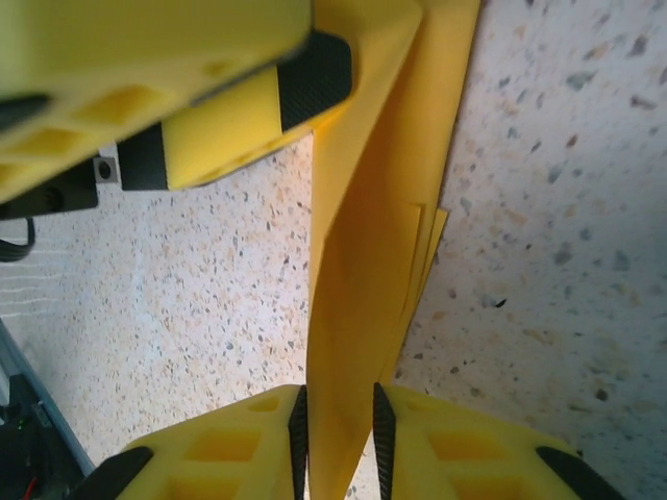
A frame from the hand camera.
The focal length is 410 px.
farther object (pixel (x=327, y=401) | pixel (x=584, y=426)) - Pixel (x=327, y=401).
pixel (x=454, y=439) range from camera - 7.0 cm.
pixel (x=290, y=146) camera depth - 13.6 cm.
pixel (x=441, y=300) ↔ pixel (x=298, y=244) distance - 5.3 cm.
camera proximity pixel (x=441, y=300) vs pixel (x=298, y=244) - Pixel (x=441, y=300).
pixel (x=198, y=154) observed depth - 11.8 cm.
